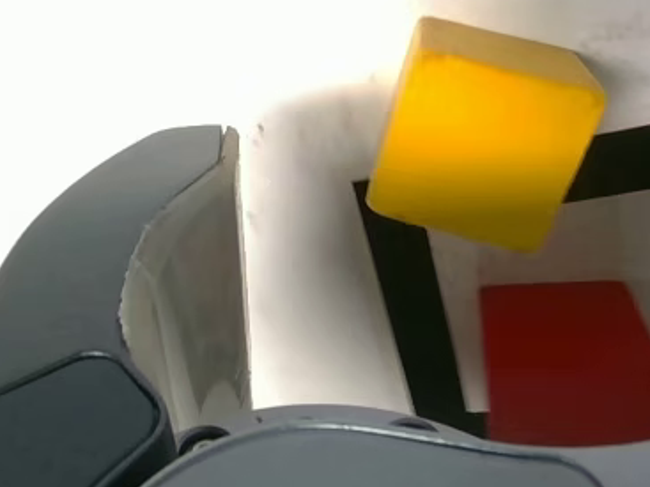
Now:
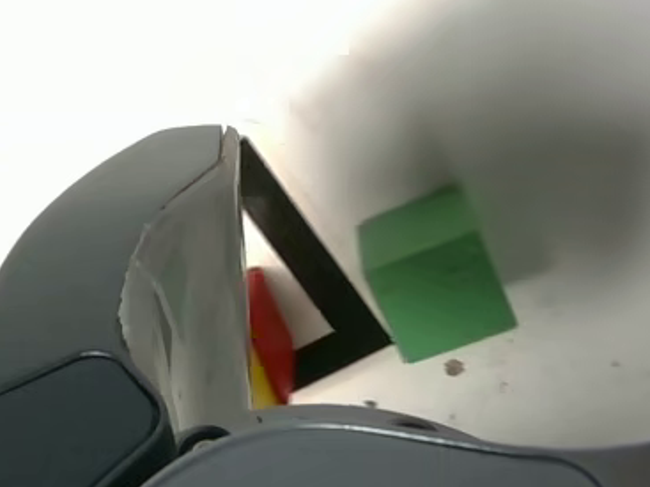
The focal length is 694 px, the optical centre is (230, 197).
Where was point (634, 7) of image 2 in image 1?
out of view
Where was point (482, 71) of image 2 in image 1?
out of view
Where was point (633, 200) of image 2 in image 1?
out of view
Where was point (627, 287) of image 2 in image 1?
out of view
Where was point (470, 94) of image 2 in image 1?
out of view
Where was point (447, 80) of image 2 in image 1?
out of view
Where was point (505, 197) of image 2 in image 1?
out of view
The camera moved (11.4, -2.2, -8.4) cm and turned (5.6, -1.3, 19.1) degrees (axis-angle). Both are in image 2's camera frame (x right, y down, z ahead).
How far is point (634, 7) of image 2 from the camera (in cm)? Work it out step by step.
Same point in image 1: out of view, so can't triangulate
Estimated depth ≈ 22.1 cm
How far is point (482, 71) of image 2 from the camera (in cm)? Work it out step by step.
Same point in image 1: out of view, so can't triangulate
Estimated depth ≈ 23.5 cm
